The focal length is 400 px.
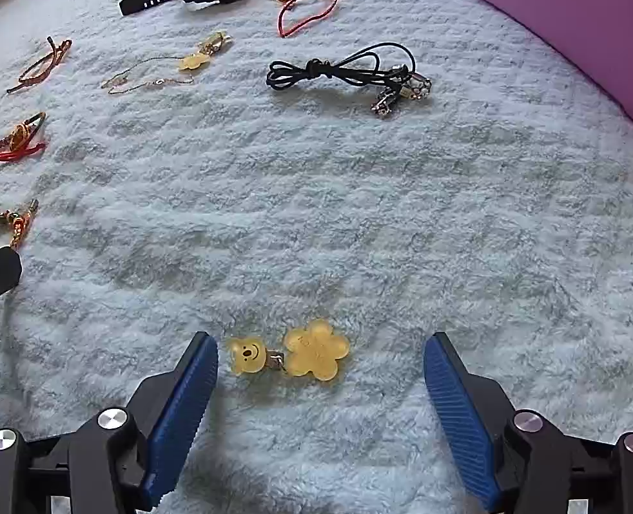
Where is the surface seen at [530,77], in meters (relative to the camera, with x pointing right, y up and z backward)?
(0.125, 0.105, -0.191)

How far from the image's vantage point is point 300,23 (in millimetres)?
239

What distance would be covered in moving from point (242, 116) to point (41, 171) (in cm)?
12.4

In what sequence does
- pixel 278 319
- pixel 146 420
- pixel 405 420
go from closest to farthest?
pixel 146 420 → pixel 405 420 → pixel 278 319

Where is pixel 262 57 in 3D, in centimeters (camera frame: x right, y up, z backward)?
(-3.2, 11.8, -21.1)

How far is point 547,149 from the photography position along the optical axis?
158 millimetres

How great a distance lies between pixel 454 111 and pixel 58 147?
0.728 ft

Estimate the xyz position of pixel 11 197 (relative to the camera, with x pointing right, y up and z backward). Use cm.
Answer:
(-17.7, 3.4, -17.8)

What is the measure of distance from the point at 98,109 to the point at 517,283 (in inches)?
9.60

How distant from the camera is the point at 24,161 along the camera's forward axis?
0.194 metres

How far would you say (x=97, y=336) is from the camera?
129 millimetres

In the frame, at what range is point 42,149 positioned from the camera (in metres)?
0.197

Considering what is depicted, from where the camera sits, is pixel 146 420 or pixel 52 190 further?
pixel 52 190

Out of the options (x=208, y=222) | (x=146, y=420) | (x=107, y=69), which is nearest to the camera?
(x=146, y=420)

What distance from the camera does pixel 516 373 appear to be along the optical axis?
4.35 inches

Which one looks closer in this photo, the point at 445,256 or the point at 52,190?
the point at 445,256

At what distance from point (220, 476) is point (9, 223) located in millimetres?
173

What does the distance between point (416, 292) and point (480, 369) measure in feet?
0.111

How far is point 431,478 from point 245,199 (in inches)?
4.80

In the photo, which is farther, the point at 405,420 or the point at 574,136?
the point at 574,136

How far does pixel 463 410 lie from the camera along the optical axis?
8.5 cm

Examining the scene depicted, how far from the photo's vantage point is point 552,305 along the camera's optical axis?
121mm

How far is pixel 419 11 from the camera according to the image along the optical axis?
242 mm
